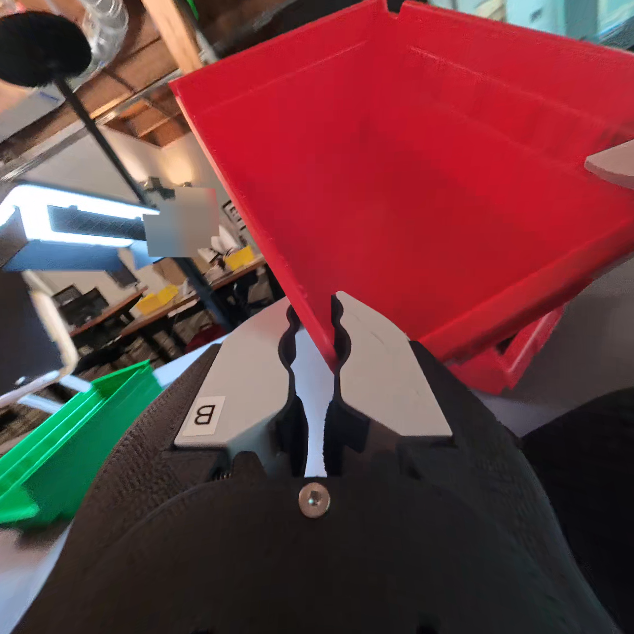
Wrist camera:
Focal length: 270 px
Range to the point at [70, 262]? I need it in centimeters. 67.7 centimeters.
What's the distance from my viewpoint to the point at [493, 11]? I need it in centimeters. 370.2 centimeters.
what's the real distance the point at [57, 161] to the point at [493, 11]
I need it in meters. 6.559 meters.
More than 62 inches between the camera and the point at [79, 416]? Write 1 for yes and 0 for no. 0
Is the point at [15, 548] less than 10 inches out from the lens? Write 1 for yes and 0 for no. 0
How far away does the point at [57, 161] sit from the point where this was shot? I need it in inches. 152.7 inches.
